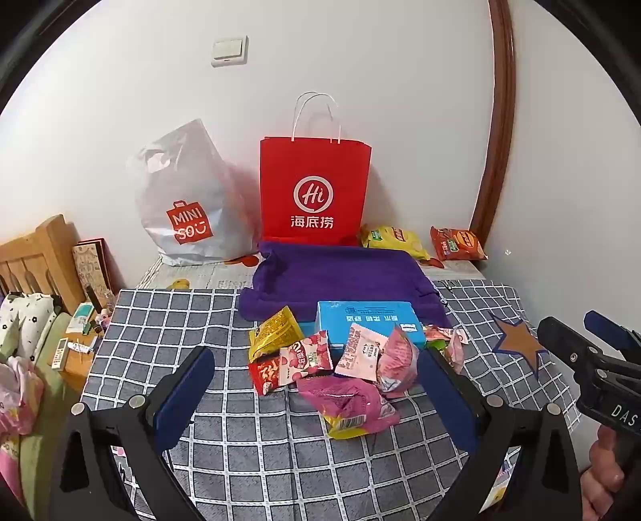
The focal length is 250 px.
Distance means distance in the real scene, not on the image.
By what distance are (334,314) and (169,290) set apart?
0.320 m

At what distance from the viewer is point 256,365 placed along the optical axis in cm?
32.3

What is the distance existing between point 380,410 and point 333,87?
0.658m

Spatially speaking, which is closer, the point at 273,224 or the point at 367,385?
the point at 367,385

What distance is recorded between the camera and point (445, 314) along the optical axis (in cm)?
41.6

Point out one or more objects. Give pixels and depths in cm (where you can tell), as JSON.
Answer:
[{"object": "white Miniso plastic bag", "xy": [184, 208], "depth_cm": 44.4}, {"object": "purple cloth tray", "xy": [344, 276], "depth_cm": 52.7}, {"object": "blue box", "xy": [368, 320], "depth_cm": 34.5}, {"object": "wooden headboard", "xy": [36, 256]}, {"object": "red paper bag", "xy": [314, 192], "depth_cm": 50.6}]

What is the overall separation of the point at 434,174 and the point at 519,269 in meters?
0.390

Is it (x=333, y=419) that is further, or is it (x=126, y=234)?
(x=126, y=234)

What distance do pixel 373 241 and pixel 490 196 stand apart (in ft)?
1.542

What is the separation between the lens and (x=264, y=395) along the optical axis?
296mm

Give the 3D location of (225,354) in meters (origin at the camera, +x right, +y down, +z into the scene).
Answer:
(-0.137, 0.115, 0.345)

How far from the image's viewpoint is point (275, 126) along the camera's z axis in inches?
20.13

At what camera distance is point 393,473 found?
0.214 metres

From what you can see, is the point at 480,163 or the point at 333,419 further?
the point at 480,163

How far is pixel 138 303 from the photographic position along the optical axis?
1.260 ft

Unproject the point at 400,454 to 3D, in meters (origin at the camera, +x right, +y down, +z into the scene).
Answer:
(0.104, 0.216, 0.233)

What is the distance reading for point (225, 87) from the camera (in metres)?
0.431

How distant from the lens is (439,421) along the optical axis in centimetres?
26.5
